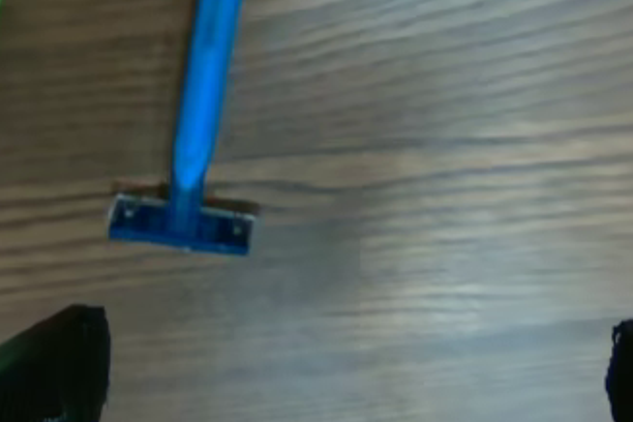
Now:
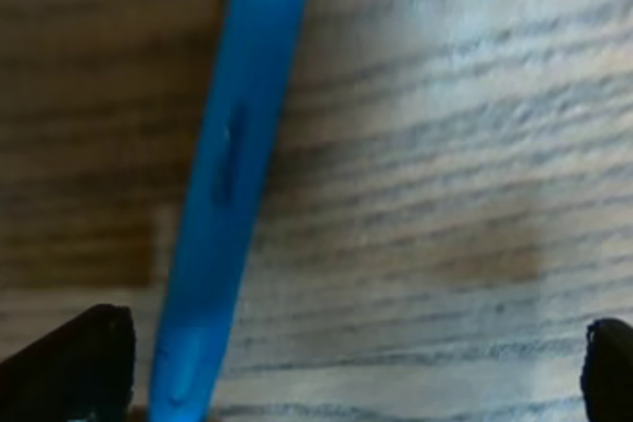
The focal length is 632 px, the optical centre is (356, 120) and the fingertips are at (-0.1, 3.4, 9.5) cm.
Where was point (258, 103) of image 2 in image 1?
out of view
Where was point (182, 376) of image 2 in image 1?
[192, 146]
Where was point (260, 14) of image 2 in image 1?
out of view
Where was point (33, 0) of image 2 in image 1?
out of view
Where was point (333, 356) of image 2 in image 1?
[280, 149]
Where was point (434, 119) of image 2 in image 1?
[335, 1]
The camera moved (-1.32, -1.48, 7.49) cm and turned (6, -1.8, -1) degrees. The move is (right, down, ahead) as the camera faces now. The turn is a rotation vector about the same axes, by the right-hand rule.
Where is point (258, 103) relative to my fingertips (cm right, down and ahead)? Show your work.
Same point in image 1: out of view, so can't triangulate
Depth by eye ≈ 9.5 cm
Right of the camera = (x − centre x) × depth ÷ focal length = (258 − 356) × 9.5 ÷ 632 = -1.5 cm
Down from the camera = (y − centre y) × depth ÷ focal length = (103 − 120) × 9.5 ÷ 632 = -0.3 cm
From the fingertips = (right, down, depth) − fingertips = (-1.5, -0.3, 9.5) − (-0.1, 3.4, 9.5) = (-1.4, -3.7, 0.0) cm
Between the fingers? no
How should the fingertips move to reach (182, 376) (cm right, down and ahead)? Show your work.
Same point in image 1: (192, 146)
Lens distortion: small
Corrected for the turn = (192, 146) rotated by (-6, 1.8, 1) degrees = (211, 210)
Disparity in y = 210 − 376 = -166 px
Pixels from centre = 210 − 120 = 90 px
Depth = (focal length × move down − pixels from centre × move ahead) ÷ disparity = (632 × (-1.48) − 90 × 7.49) ÷ (-166) = (-935.36 − 674.1) ÷ (-166) = -1609.46 ÷ (-166) = 9.7 cm
Right of the camera = (x − centre x) × depth ÷ focal length = (182 − 356) × 9.7 ÷ 632 = -2.7 cm
Down from the camera = (y − centre y) × depth ÷ focal length = (376 − 120) × 9.7 ÷ 632 = 3.9 cm
From the fingertips = (right, down, depth) − fingertips = (-2.7, 3.9, 9.7) − (-0.1, 3.4, 9.5) = (-2.6, 0.5, 0.2) cm
Between the fingers? maybe
